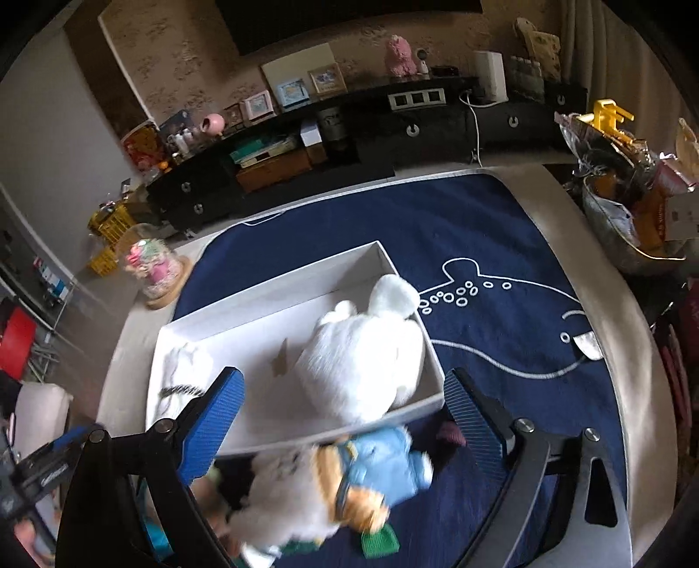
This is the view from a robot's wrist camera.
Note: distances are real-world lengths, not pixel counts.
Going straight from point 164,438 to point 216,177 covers 1323 mm.
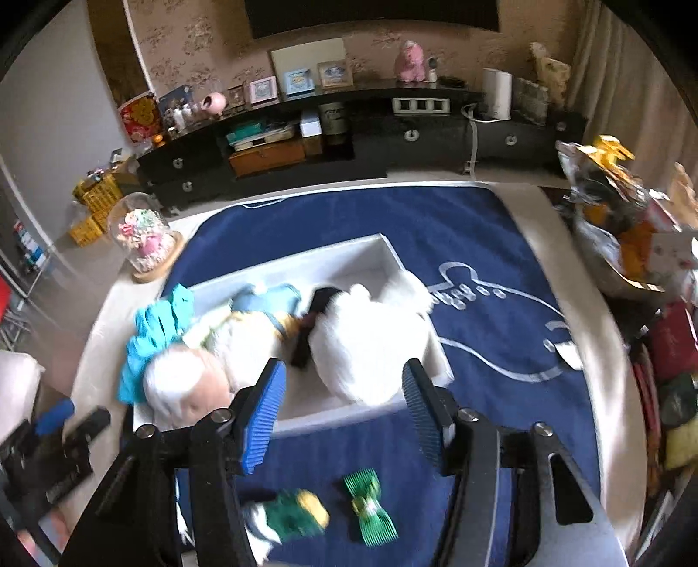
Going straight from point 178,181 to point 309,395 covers 1367 mm.
